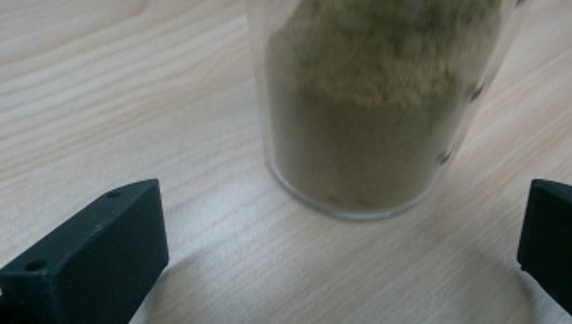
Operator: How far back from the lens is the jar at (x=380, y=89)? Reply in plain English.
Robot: The jar at (x=380, y=89) appears at a camera distance of 7.3 cm.
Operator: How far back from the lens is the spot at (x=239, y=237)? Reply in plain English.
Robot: The spot at (x=239, y=237) appears at a camera distance of 10.4 cm.
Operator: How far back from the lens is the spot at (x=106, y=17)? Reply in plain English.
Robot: The spot at (x=106, y=17) appears at a camera distance of 17.3 cm.
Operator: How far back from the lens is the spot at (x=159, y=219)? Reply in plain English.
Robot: The spot at (x=159, y=219) appears at a camera distance of 8.1 cm.
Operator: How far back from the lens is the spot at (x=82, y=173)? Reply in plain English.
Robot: The spot at (x=82, y=173) appears at a camera distance of 11.9 cm.
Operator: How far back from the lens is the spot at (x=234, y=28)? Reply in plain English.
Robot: The spot at (x=234, y=28) appears at a camera distance of 16.7 cm.
